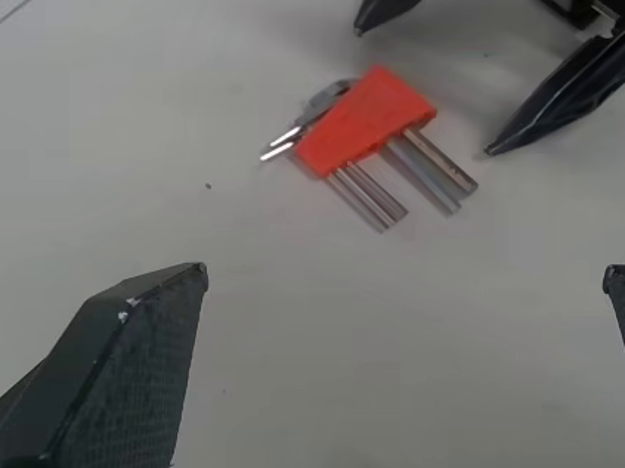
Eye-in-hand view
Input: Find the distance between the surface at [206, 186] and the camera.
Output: 207 millimeters
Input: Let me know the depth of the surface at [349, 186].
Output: 204 millimeters
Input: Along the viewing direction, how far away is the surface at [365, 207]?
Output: 200 millimeters
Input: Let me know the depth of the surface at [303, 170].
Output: 209 millimeters
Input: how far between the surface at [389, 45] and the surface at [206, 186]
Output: 96 millimeters
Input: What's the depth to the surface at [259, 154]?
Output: 214 millimeters
